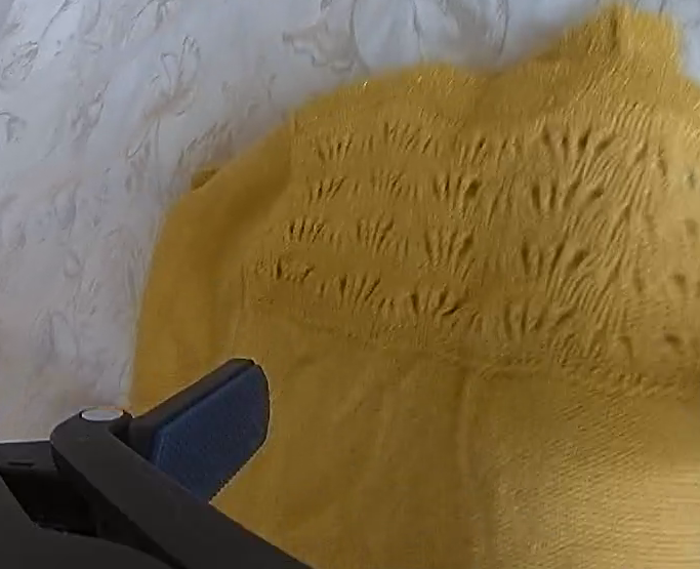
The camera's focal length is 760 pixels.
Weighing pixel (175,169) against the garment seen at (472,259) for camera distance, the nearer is the garment seen at (472,259).
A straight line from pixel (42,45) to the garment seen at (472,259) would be 62.4 cm long.
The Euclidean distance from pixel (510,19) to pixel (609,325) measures 9.2 cm.
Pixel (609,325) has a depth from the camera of 12.0 cm.
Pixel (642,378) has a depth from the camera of 11.7 cm.
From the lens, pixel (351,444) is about 15.5 cm away.
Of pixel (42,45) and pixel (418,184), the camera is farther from pixel (42,45).
